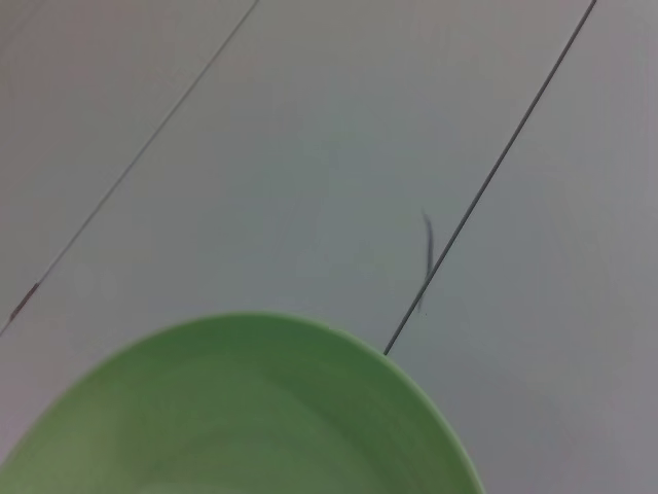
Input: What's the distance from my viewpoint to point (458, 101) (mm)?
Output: 594 mm
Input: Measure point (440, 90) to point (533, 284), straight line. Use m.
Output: 0.215 m
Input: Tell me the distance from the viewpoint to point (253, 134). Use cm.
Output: 64.6 cm
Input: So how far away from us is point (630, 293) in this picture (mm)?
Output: 485 mm
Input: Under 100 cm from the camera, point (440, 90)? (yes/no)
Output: Yes
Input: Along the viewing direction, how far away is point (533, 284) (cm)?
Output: 50.8 cm
